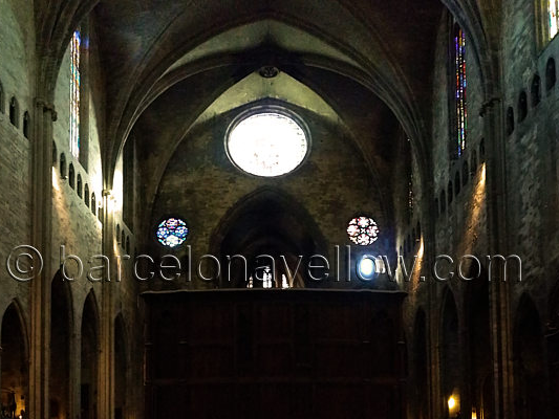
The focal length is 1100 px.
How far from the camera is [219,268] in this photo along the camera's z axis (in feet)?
159

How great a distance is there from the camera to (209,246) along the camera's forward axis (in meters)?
47.8

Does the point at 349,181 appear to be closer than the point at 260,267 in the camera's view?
Yes

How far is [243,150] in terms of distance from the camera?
4904cm

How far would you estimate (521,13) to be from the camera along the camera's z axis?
26.6m

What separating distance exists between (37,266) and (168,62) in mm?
12117

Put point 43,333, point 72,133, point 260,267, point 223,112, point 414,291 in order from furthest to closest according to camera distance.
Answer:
point 260,267
point 223,112
point 414,291
point 72,133
point 43,333

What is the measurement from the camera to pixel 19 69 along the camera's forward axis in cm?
2779

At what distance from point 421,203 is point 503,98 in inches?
433

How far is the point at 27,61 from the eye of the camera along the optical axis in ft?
93.4

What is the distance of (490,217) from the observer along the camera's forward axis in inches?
1110

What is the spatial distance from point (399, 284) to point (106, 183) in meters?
14.1

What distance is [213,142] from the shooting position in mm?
48616

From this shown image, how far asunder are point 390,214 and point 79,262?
57.4 feet

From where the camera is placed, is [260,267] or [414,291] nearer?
[414,291]

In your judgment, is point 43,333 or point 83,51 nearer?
point 43,333

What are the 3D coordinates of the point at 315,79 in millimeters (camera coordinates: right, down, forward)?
(1440, -5276, 44528)

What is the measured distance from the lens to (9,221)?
87.9 feet

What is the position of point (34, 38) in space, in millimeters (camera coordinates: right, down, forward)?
(-6493, -4537, 29042)

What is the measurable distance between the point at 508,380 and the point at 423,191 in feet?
41.7

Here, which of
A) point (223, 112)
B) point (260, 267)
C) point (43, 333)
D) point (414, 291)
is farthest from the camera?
point (260, 267)

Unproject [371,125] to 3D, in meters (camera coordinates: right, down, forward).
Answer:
(3.85, -3.52, 46.00)

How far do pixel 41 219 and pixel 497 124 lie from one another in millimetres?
12050
